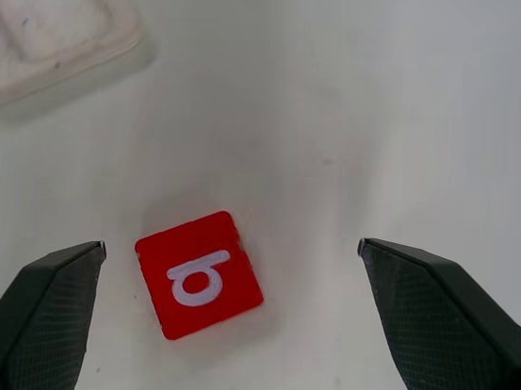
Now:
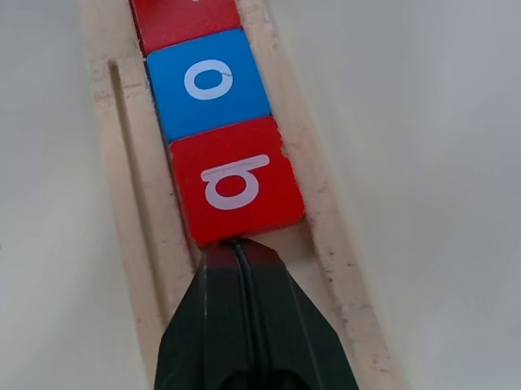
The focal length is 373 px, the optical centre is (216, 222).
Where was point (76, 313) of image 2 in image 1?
out of view
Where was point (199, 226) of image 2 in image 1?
moved
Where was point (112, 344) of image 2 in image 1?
out of view
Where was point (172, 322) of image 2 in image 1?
on the gripper
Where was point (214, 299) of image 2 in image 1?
on the gripper
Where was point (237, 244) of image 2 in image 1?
on the gripper
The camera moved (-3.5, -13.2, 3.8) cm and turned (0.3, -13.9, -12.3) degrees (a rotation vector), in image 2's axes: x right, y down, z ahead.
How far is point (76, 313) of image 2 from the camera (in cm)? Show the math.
Same point in image 1: out of view, so can't triangulate
Depth ≈ 11.5 cm
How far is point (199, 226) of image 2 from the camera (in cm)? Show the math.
Same point in image 1: it moved, so can't triangulate
Depth ≈ 9.6 cm
